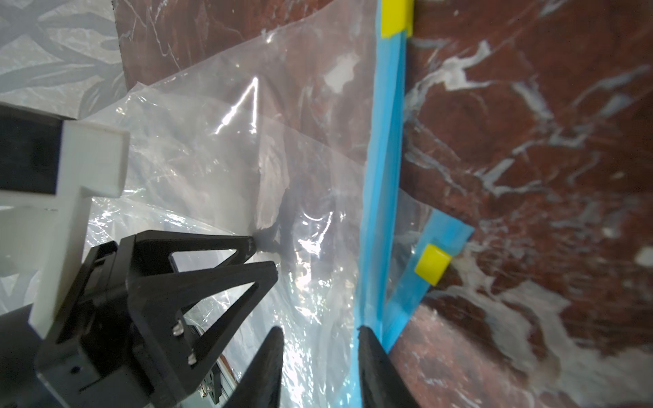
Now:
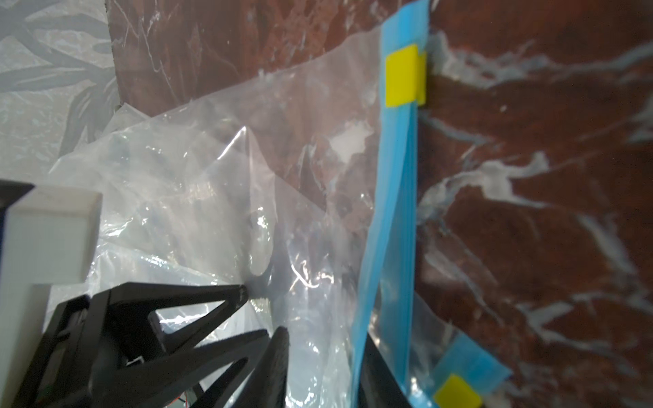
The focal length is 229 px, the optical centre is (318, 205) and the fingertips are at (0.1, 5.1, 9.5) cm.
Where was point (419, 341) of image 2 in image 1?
[403, 232]
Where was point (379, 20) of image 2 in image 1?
out of view
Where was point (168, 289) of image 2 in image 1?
[185, 234]
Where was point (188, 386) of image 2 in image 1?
[208, 293]
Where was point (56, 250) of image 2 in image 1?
[102, 161]
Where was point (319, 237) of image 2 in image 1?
[318, 169]
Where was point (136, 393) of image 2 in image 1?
[165, 287]
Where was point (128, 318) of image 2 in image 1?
[151, 258]
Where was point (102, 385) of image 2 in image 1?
[136, 282]
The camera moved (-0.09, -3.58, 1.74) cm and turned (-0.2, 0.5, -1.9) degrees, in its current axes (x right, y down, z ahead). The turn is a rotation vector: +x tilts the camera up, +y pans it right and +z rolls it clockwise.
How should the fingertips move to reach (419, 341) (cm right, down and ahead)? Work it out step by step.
Match in image 1: (403, 232)
Lens distortion: small
Without the rotation = (403, 232) rotated by (0.2, -0.5, 1.9) degrees = (400, 234)
Parallax in y = 234 - 341 = -107 px
Pixels from centre = 234 - 205 = 29 px
Depth = (focal length * move down - pixels from centre * move ahead) / parallax = (229 * (-3.58) - 29 * 1.74) / (-107) = (-819.82 - 50.46) / (-107) = -870.28 / (-107) = 8.1 cm
Right of the camera: about 3.6 cm
Down from the camera: about 4.5 cm
From the fingertips = (right, down, depth) - fingertips = (3.6, 4.5, 8.1) - (0.1, 5.1, 9.5) = (3.5, -0.6, -1.4) cm
Between the fingers? maybe
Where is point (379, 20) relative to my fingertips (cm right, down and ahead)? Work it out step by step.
Match in image 1: out of view, so can't triangulate
Estimated depth: about 7.8 cm
Right of the camera: about 2.1 cm
Down from the camera: about -5.9 cm
From the fingertips = (right, down, depth) - fingertips = (2.1, -5.9, 7.8) - (0.1, 5.1, 9.5) = (2.0, -11.0, -1.7) cm
Between the fingers? no
